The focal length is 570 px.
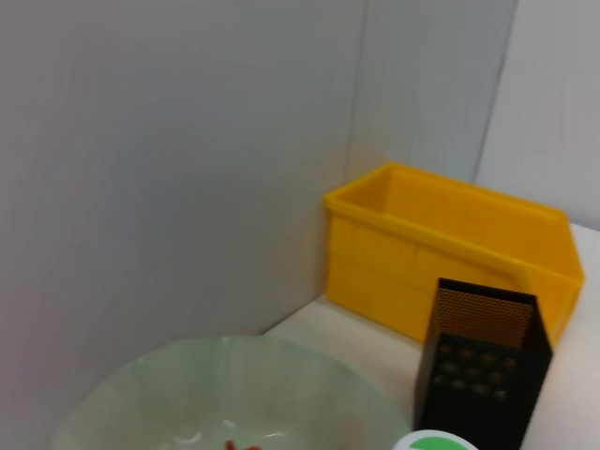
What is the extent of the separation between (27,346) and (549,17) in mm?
747

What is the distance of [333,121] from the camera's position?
0.505m

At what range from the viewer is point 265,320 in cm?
52.8

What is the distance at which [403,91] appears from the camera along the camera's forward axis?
60.0 centimetres

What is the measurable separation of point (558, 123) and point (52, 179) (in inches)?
28.50

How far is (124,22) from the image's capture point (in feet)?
0.993

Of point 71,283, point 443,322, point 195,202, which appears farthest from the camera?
point 443,322

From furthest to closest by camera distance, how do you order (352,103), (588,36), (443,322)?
(588,36), (352,103), (443,322)

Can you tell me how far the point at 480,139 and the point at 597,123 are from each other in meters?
0.155

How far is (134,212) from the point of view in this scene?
0.353 m

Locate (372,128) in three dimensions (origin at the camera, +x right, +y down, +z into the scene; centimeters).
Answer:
(7.9, -9.8, 57.0)

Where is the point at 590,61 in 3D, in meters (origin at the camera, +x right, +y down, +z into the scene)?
(0.392, -0.220, 0.763)

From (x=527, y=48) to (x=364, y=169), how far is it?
0.376 m

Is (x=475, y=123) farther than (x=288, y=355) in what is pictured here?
Yes

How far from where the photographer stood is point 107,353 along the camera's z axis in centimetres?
37.6

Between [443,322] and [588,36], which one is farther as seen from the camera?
[588,36]

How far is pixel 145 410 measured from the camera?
1.250 ft

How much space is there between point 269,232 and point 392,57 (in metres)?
0.216

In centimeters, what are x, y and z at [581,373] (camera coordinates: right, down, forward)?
(26.2, 13.3, 52.5)

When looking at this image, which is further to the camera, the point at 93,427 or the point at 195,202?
the point at 195,202

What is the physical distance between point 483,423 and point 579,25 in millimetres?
587

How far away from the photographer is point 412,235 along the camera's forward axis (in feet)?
1.599

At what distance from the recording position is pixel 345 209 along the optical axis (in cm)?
52.0
